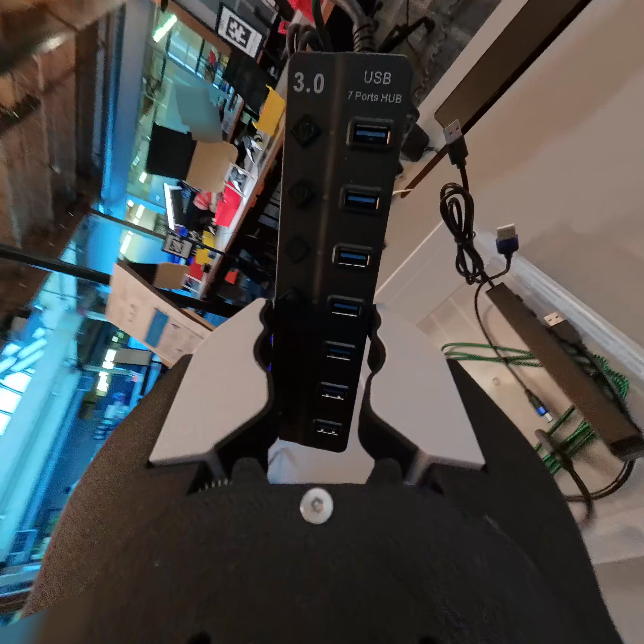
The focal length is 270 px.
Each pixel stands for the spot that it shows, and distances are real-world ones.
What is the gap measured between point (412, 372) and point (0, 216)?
6590mm

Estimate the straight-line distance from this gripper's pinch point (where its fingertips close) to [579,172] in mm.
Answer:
359

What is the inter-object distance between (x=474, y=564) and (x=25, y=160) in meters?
6.966

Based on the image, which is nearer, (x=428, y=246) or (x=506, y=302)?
(x=506, y=302)

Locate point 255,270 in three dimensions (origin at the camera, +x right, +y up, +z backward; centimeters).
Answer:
(-62.1, 47.7, -252.0)

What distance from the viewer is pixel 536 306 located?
297 millimetres

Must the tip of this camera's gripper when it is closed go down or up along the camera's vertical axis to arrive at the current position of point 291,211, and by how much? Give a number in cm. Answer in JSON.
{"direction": "up", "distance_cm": 3.7}

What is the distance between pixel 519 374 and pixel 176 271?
2.536 m

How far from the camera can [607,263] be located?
260mm

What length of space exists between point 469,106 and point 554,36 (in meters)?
0.112

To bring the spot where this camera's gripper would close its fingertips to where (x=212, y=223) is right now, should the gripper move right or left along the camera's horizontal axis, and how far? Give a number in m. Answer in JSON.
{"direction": "left", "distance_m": 1.027}

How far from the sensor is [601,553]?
0.195 metres

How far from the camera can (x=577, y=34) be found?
0.334 meters

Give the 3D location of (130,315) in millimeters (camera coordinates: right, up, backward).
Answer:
(-655, 21, -923)

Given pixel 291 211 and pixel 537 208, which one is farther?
pixel 537 208

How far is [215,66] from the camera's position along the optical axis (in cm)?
489.4

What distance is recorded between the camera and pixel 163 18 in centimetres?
452.6

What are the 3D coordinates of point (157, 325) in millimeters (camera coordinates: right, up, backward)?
(-551, -12, -902)

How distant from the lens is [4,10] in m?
2.391

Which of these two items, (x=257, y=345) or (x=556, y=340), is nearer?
(x=257, y=345)

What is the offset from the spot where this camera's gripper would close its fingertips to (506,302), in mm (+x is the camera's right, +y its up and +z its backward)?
(194, 11, -137)

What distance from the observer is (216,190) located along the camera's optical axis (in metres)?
1.800

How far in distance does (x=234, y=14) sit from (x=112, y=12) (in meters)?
4.829

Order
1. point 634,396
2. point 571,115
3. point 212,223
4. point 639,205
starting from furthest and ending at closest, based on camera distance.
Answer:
point 212,223 > point 571,115 > point 639,205 > point 634,396

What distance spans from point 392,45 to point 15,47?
10.181 feet

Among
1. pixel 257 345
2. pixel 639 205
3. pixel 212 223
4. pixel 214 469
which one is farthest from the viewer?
pixel 212 223

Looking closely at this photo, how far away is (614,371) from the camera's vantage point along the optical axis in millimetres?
237
